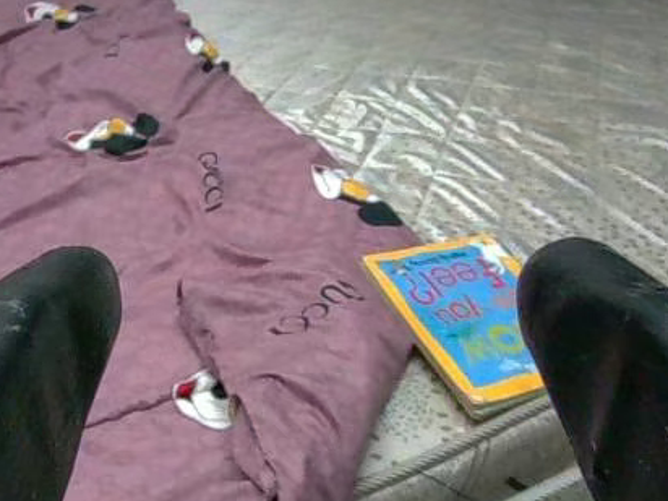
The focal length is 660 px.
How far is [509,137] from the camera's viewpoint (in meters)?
0.916

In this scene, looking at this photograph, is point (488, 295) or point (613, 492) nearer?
point (613, 492)

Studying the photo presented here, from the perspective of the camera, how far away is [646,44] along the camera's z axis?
1220mm

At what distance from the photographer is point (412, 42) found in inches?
47.04

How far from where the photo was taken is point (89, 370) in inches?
3.60

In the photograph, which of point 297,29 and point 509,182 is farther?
point 297,29

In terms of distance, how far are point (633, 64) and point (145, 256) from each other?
2.977ft

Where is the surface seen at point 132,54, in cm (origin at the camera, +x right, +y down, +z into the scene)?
(-32.2, -31.2, 102.5)

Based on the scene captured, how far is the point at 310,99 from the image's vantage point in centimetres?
100.0

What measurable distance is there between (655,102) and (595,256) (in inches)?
41.24

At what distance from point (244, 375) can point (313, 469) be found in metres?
0.087

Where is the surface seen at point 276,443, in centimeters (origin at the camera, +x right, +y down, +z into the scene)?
(-3.7, 12.0, 41.2)

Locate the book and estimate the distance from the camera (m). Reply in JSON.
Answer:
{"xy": [462, 316], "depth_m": 0.600}

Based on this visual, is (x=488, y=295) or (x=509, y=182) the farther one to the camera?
(x=509, y=182)

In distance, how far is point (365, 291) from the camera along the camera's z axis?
578mm

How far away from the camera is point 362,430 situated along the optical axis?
0.457 metres

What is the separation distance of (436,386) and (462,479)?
0.258 feet

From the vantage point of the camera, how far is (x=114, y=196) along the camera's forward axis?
0.724 m
